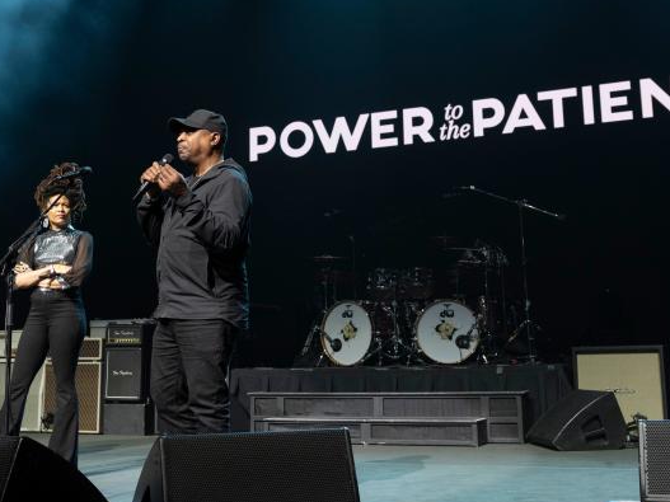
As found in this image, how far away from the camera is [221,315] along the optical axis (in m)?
2.99

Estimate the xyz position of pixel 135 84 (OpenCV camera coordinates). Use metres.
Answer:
(-2.11, -1.76, 9.07)

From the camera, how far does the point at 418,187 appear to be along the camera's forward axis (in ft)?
26.6

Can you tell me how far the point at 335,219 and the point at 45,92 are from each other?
11.5 ft

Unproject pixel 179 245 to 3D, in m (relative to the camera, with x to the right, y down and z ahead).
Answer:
(-0.55, -0.02, 3.06)

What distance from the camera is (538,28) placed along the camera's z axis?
7.73 metres

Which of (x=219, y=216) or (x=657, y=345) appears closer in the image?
(x=219, y=216)

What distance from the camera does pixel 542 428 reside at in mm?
6164

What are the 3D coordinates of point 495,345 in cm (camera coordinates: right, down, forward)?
(136, 80, 745)

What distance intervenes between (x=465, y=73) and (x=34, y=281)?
5078 millimetres

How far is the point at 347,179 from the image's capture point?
8332 mm

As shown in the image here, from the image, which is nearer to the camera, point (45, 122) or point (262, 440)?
point (262, 440)

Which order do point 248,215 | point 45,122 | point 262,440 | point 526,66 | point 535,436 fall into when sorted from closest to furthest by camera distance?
1. point 262,440
2. point 248,215
3. point 535,436
4. point 526,66
5. point 45,122

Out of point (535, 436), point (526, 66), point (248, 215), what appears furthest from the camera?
point (526, 66)

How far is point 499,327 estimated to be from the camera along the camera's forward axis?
7567 millimetres

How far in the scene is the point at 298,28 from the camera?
28.4ft

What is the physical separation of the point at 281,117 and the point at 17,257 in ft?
16.0

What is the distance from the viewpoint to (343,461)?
107 inches

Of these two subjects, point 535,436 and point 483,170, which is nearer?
point 535,436

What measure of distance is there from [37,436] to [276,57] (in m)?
4.21

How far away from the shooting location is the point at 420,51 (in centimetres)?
814

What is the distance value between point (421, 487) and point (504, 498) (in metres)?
0.52

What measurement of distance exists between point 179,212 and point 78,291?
1.25 m
